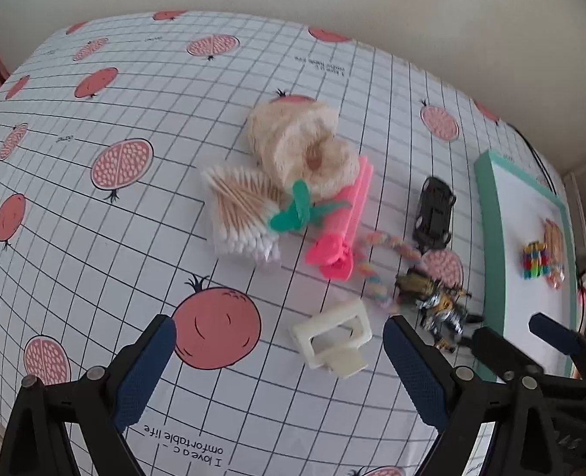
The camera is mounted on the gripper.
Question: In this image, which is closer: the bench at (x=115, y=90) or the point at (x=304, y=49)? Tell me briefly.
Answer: The bench at (x=115, y=90) is nearer the lens.

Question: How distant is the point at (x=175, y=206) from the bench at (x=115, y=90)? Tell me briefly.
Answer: I'd say 8.2 inches.

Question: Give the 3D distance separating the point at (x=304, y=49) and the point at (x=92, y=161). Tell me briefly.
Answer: About 11.8 inches.

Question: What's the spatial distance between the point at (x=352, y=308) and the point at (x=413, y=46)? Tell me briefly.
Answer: Estimated: 18.6 inches.

